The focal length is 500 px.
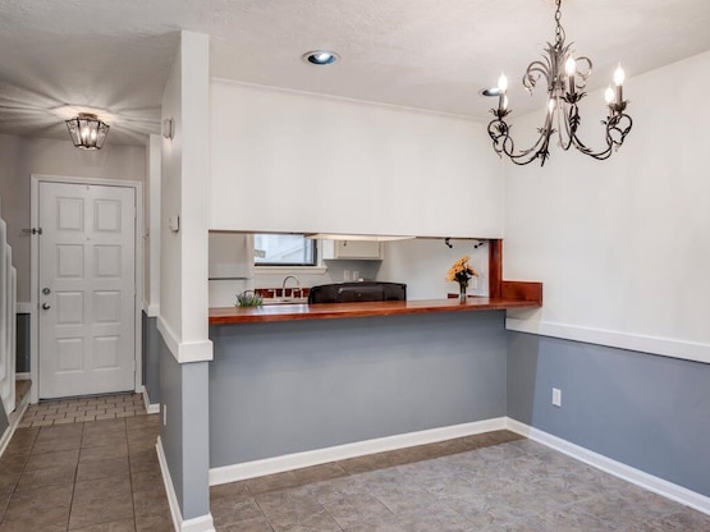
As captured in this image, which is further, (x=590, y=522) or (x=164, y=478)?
(x=164, y=478)

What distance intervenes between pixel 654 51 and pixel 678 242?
1.02m

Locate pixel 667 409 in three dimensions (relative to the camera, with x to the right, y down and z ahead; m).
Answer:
(1.77, 0.81, 2.78)

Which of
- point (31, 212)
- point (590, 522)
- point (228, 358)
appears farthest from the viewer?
point (31, 212)

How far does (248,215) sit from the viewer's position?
3005 millimetres

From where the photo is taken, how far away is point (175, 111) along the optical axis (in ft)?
8.63

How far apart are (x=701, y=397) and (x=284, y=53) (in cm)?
286

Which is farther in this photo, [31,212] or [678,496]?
[31,212]

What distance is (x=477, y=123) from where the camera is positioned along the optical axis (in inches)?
149

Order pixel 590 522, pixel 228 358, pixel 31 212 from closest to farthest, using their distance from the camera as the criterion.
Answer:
1. pixel 590 522
2. pixel 228 358
3. pixel 31 212

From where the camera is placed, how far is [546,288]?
3524 millimetres

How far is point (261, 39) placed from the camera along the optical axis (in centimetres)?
243

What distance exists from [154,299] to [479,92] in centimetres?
308

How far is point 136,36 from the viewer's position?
95.6 inches

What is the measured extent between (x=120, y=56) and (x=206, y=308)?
1.46m

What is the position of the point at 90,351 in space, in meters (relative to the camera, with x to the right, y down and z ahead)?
(-2.54, 0.82, 4.80)

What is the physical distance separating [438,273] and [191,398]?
96.8 inches

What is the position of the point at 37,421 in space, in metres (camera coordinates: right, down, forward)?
(-2.59, 1.27, 4.10)

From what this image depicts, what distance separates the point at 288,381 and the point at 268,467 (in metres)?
0.53

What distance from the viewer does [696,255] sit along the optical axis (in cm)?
263

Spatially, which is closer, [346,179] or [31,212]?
[346,179]

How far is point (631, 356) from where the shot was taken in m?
2.97

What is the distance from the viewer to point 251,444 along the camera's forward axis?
10.1ft
